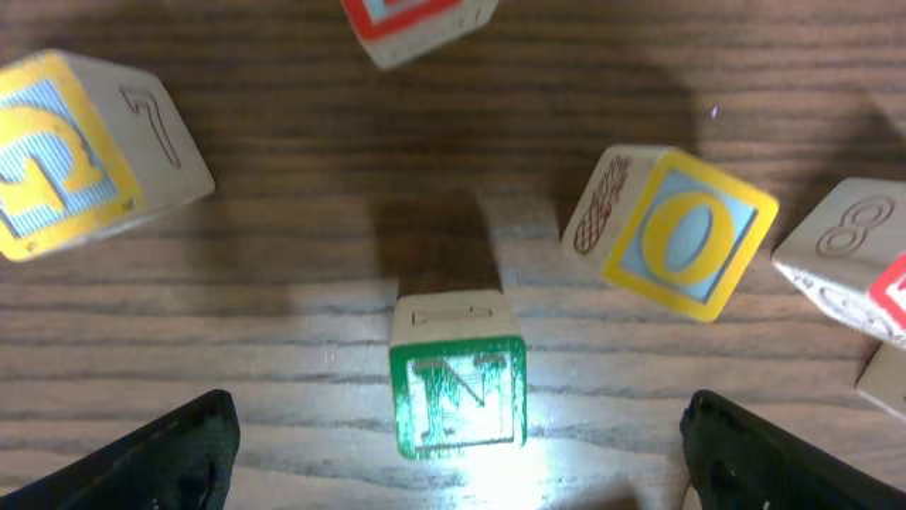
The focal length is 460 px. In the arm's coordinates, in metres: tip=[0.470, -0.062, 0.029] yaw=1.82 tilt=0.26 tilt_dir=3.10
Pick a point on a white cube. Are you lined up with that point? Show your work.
White cube: pixel (838, 259)
Where the gripper would land: (450, 403)
Gap right in the picture: about 0.094 m
Gap up in the picture: about 0.030 m
Picture right, in the arm's axes = (cos(yaw), sin(yaw)) = (cos(1.82), sin(1.82)) = (-0.247, 0.969)
Picture up, in the arm's axes = (-sin(yaw), cos(yaw)) = (-0.969, -0.247)
Move = gap right * picture right + gap up * picture up = 0.094 * (-0.247, 0.969) + 0.030 * (-0.969, -0.247) = (-0.052, 0.084) m
Goal = tip + move = (0.470, -0.062) + (-0.052, 0.084) = (0.418, 0.022) m
Length of the move = sqrt((-0.052)^2 + 0.084^2) = 0.099 m
Lined up (within 0.02 m)? 0.099 >= 0.02, so no
